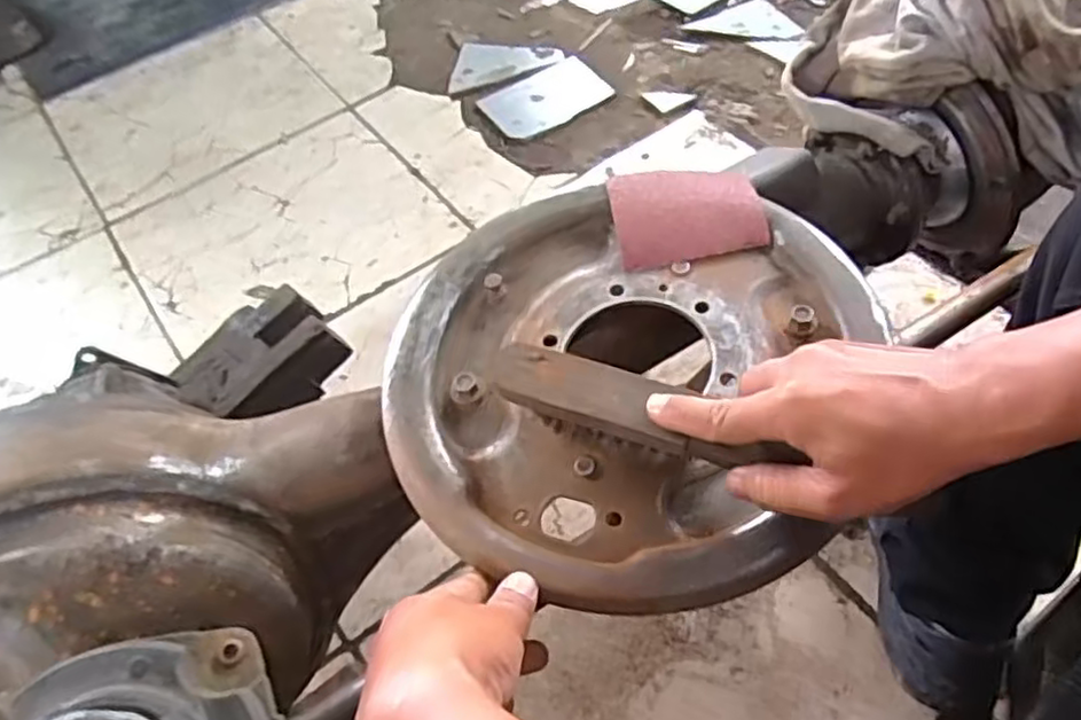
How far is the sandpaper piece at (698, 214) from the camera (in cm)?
53.8
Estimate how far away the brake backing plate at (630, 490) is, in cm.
46.0
